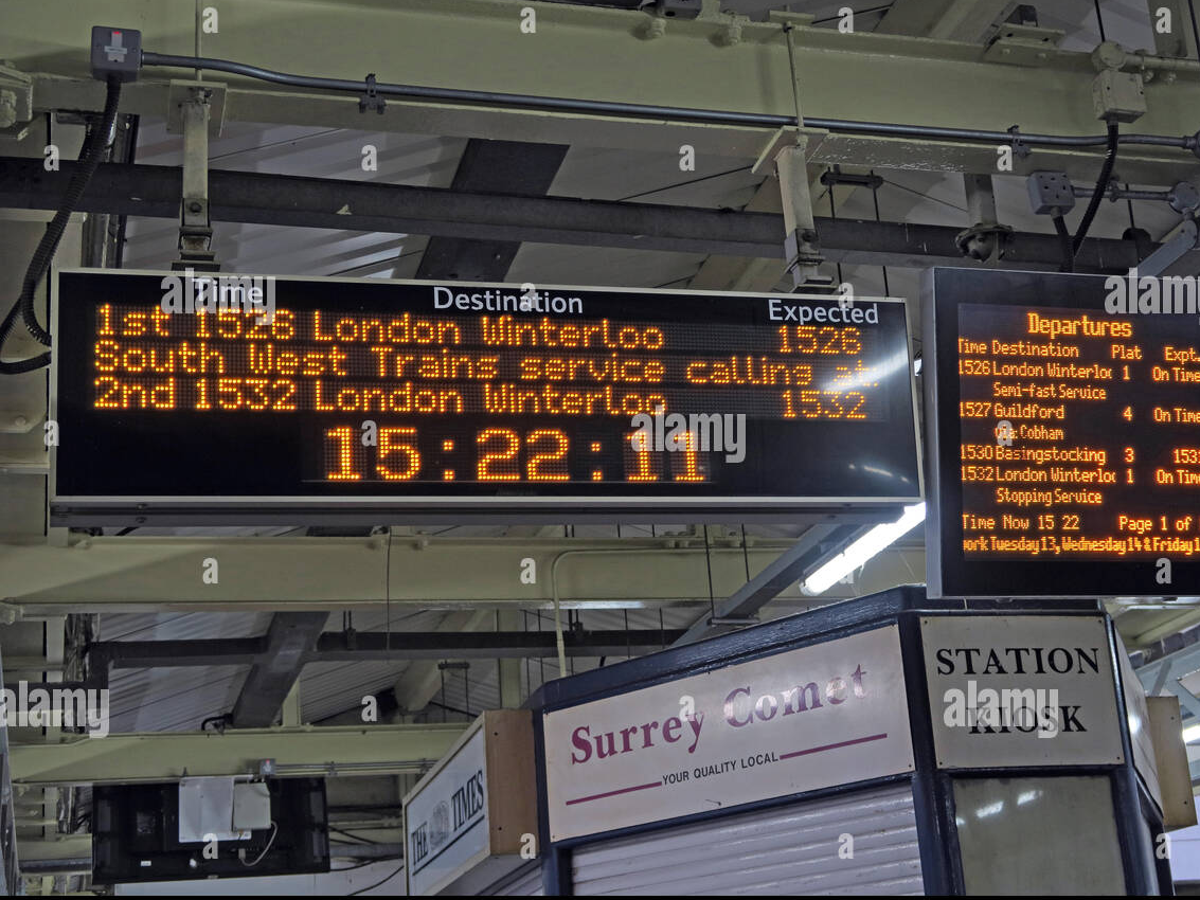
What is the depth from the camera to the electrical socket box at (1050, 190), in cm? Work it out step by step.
Opposite edges: (1028, 194), (1074, 194)
True size parallel to the image plane ≈ 17.1 cm
Size in pixels = 1074 - 1028 = 46 px
Focal length ≈ 1510 px
Distance = focal length * true size / size in pixels = 1510 * 17.1 / 46 = 561.3 cm
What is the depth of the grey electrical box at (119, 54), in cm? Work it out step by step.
Opposite edges: (120, 28), (120, 81)
True size parallel to the image plane ≈ 16.4 cm
Size in pixels = 81 - 28 = 53 px
Distance = focal length * true size / size in pixels = 1510 * 16.4 / 53 = 467.2 cm
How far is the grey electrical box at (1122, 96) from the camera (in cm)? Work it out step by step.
Opposite edges: (1092, 96), (1145, 96)
True size parallel to the image plane ≈ 20.1 cm
Size in pixels = 1145 - 1092 = 53 px
Distance = focal length * true size / size in pixels = 1510 * 20.1 / 53 = 572.7 cm
